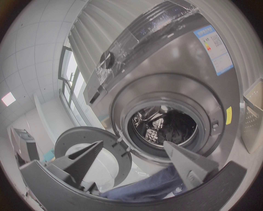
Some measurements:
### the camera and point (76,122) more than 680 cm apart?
no

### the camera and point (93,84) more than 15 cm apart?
yes

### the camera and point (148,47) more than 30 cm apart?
no

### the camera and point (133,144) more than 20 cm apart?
yes

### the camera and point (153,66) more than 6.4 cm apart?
yes

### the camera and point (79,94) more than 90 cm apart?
yes

